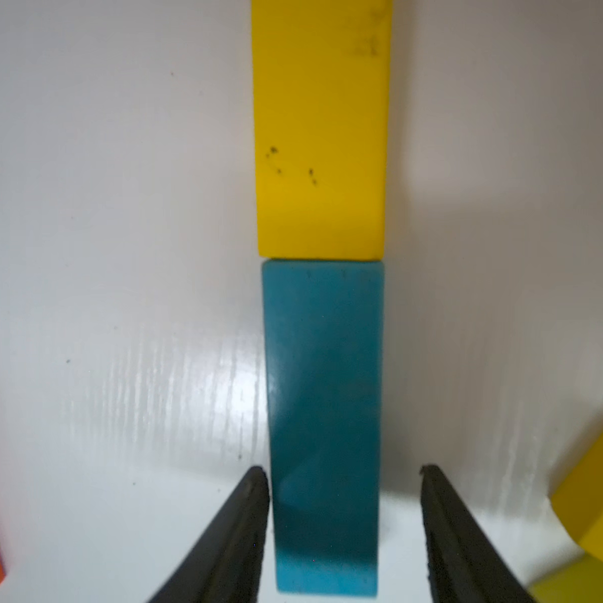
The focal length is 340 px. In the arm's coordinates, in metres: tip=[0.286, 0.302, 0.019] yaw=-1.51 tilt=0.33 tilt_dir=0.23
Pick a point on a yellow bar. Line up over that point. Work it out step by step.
Yellow bar: at (319, 131)
Spot straight below the gripper: (339, 489)
Gap right in the picture ≈ -0.005 m
Gap up in the picture ≈ 0.087 m
Picture right, in the arm's axes = (cos(yaw), sin(yaw)) = (cos(-1.51), sin(-1.51)) = (0.061, -0.998)
Picture up, in the arm's axes = (-sin(yaw), cos(yaw)) = (0.998, 0.061)
Move = gap right · picture right + gap up · picture up = -0.005 · (0.061, -0.998) + 0.087 · (0.998, 0.061) = (0.087, 0.010) m
New position = tip + move = (0.286, 0.302) + (0.087, 0.010) = (0.373, 0.312) m
Length of the move = √(0.087² + 0.010²) = 0.088 m
Already lined up (within 0.02 m)? 0.088 ≥ 0.02, so no
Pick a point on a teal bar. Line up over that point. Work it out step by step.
Teal bar: at (325, 365)
Spot straight below the gripper: (339, 489)
Gap right in the picture ≈ -0.003 m
Gap up in the picture ≈ 0.036 m
Picture right, in the arm's axes = (cos(yaw), sin(yaw)) = (cos(-1.51), sin(-1.51)) = (0.061, -0.998)
Picture up, in the arm's axes = (-sin(yaw), cos(yaw)) = (0.998, 0.061)
Move = gap right · picture right + gap up · picture up = -0.003 · (0.061, -0.998) + 0.036 · (0.998, 0.061) = (0.036, 0.005) m
New position = tip + move = (0.286, 0.302) + (0.036, 0.005) = (0.322, 0.307) m
Length of the move = √(0.036² + 0.005²) = 0.036 m
Already lined up (within 0.02 m)? 0.036 ≥ 0.02, so no
